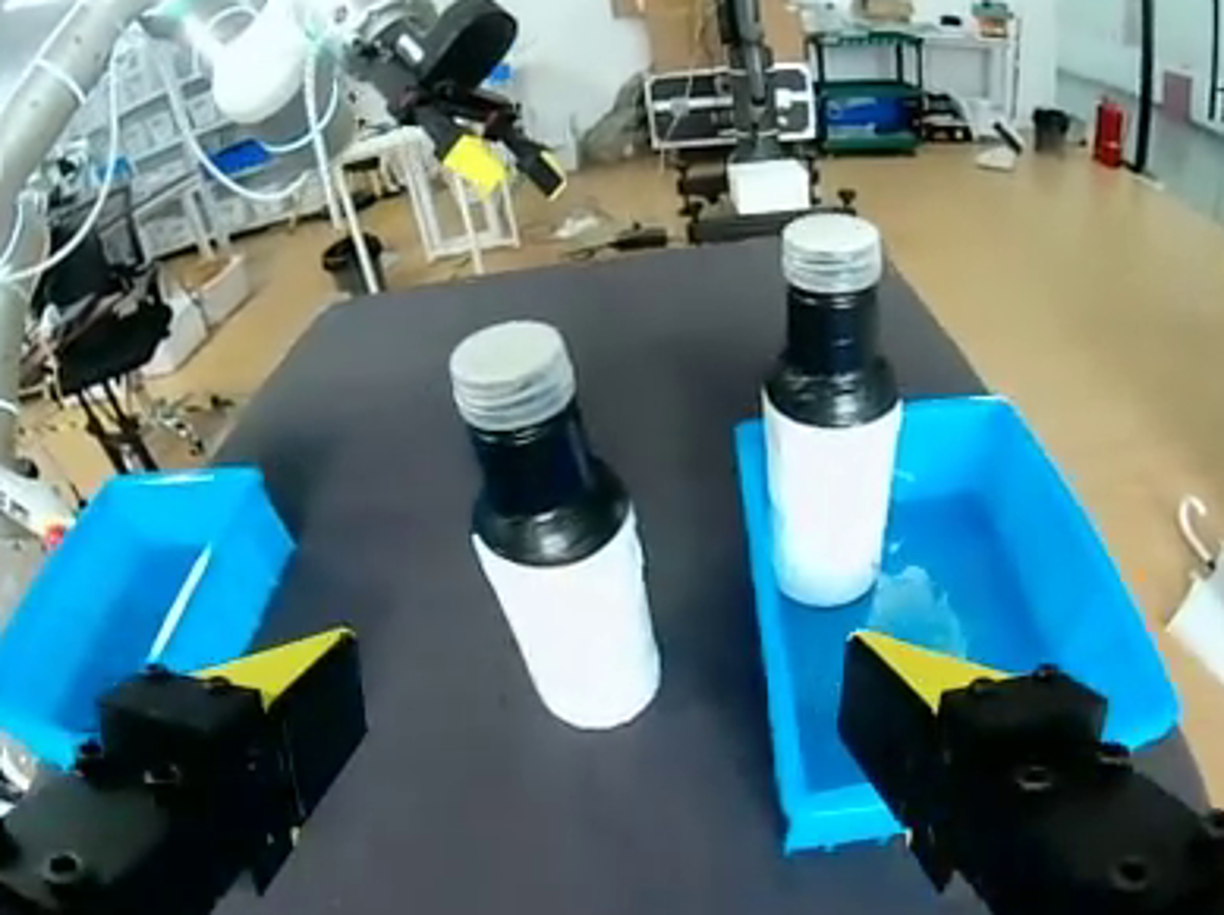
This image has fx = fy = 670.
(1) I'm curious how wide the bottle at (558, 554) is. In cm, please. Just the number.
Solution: 6.2
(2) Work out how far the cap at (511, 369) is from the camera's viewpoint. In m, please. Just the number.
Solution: 0.208
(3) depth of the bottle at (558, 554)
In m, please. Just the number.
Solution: 0.233
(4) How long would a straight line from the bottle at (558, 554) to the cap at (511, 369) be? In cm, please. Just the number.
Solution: 7.0
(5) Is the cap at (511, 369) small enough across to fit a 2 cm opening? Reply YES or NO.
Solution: NO
